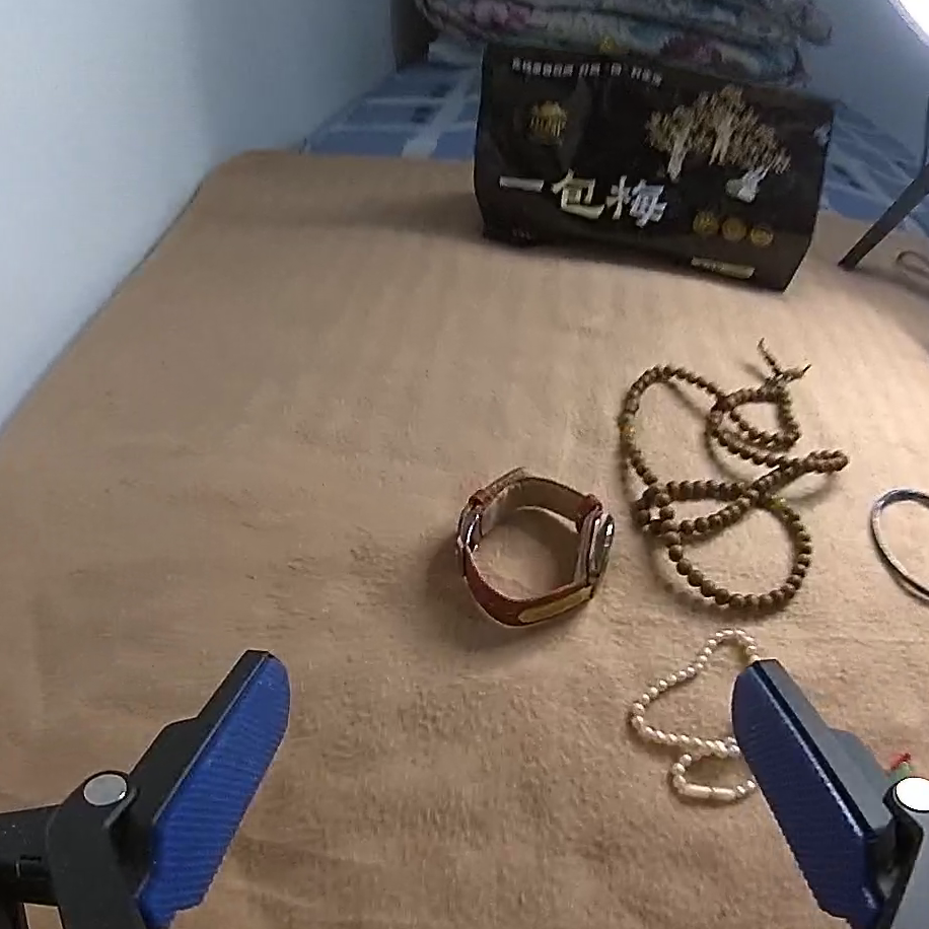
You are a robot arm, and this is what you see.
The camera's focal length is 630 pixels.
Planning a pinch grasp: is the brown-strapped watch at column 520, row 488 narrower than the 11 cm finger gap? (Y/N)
Y
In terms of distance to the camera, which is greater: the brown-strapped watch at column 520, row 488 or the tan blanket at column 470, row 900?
brown-strapped watch
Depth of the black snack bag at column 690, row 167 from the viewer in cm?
35.6
